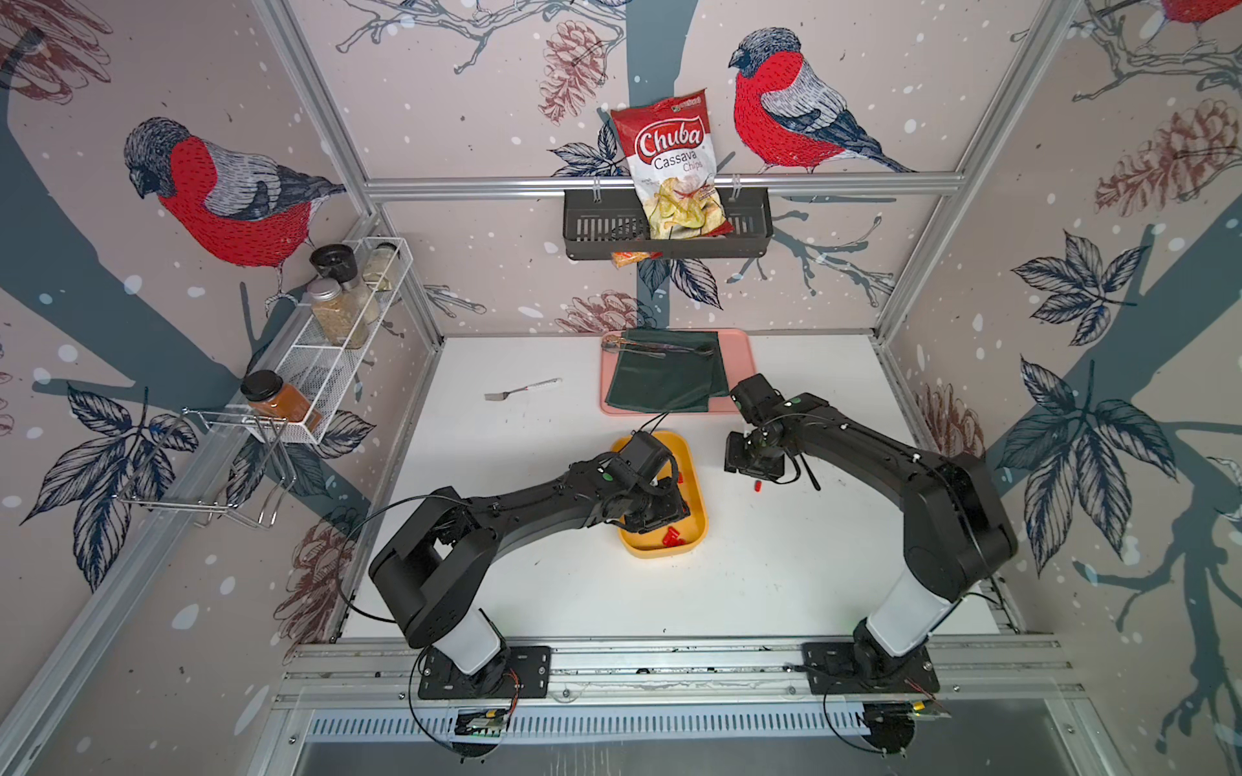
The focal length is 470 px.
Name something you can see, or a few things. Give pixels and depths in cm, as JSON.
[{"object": "clear pale spice jar", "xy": [378, 261], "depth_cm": 87.1}, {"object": "black tongs on tray", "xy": [612, 341], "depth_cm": 121.3}, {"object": "orange spice jar black lid", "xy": [266, 391], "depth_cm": 59.6}, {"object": "Chuba cassava chips bag", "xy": [668, 143], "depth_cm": 83.0}, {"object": "chrome wire holder", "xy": [239, 471], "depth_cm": 68.6}, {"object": "white wire spice rack", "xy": [291, 400], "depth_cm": 64.7}]
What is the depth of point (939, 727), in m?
0.703
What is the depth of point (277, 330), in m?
0.740
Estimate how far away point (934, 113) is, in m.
0.881
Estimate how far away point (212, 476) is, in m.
0.582
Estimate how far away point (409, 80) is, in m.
0.817
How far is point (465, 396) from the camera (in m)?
1.109
